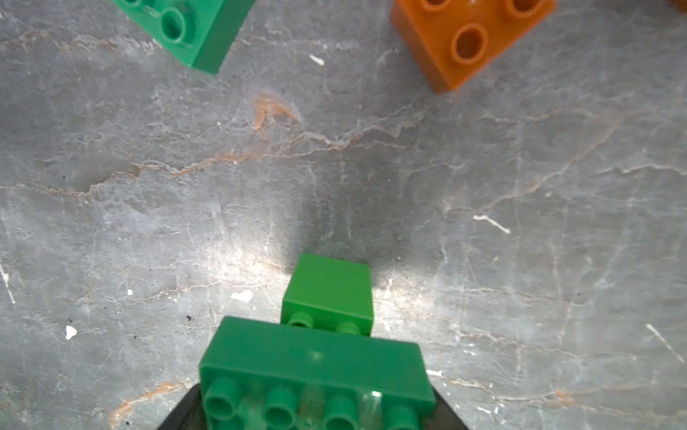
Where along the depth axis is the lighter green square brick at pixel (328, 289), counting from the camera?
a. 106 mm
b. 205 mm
a. 106 mm
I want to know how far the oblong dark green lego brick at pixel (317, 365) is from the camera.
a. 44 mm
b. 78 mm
b. 78 mm
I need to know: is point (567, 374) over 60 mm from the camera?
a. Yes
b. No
a. Yes
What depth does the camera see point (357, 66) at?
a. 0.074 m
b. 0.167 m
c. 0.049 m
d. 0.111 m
d. 0.111 m
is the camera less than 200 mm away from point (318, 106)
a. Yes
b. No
a. Yes
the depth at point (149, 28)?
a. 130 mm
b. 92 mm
b. 92 mm
